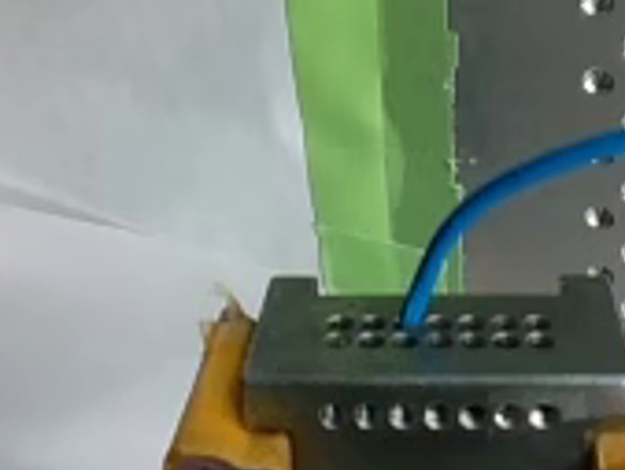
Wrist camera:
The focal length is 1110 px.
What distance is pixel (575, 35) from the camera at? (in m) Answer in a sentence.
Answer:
Measured from the camera, pixel (575, 35) is 0.235 m away.
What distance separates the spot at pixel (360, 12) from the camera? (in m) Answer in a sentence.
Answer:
In camera coordinates, the spot at pixel (360, 12) has a depth of 0.257 m.
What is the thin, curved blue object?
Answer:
A wire or cable
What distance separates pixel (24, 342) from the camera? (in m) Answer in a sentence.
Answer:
Pixel (24, 342) lies at roughly 0.457 m from the camera.
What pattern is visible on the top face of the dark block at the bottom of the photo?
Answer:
The top face has two parallel rows of small round holes.
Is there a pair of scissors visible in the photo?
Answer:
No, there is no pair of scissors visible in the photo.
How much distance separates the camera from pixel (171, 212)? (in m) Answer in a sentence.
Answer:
The z-distance from the camera to pixel (171, 212) is 0.350 m.
